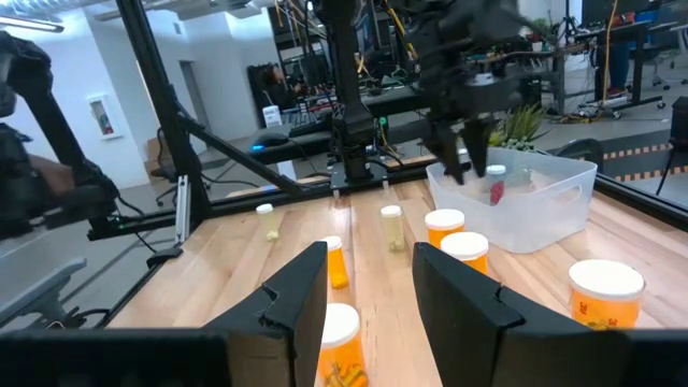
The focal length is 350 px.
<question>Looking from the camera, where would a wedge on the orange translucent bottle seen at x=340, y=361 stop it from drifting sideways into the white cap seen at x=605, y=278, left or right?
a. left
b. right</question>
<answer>b.</answer>
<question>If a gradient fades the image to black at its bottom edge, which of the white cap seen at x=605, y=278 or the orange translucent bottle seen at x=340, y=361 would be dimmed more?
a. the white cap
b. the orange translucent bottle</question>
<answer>b.</answer>
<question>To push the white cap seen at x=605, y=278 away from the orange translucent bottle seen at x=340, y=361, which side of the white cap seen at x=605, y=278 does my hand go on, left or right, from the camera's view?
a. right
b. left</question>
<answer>b.</answer>
